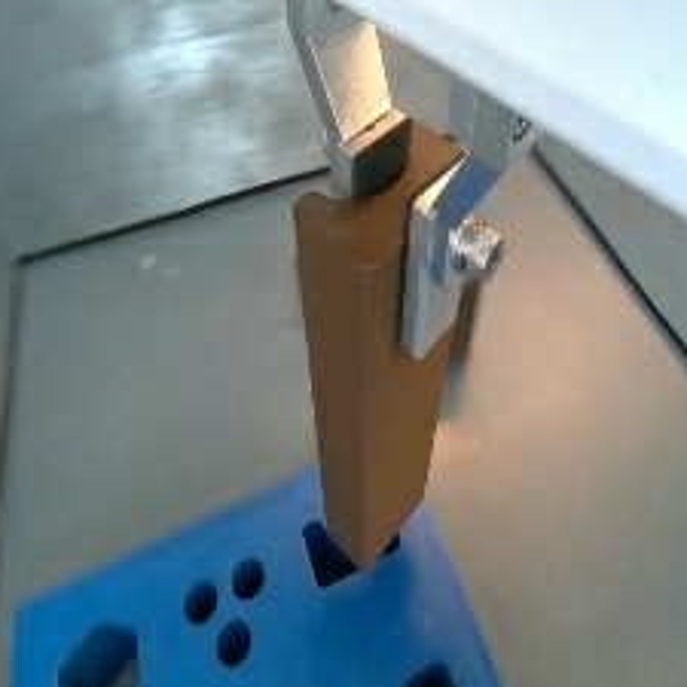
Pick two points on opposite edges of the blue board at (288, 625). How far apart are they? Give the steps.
True size ≈ 24.4 cm
Opposite edges: (16, 625), (474, 625)
Size in pixels = 474 - 16 = 458 px
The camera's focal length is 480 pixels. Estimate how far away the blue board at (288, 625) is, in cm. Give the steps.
Distance = focal length · true size / size in pixels = 480 · 24.4 / 458 = 25.6 cm
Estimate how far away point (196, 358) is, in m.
0.403
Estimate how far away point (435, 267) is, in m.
0.130
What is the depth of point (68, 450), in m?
0.363
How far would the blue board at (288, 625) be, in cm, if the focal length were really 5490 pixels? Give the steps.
Distance = focal length · true size / size in pixels = 5490 · 24.4 / 458 = 292.5 cm
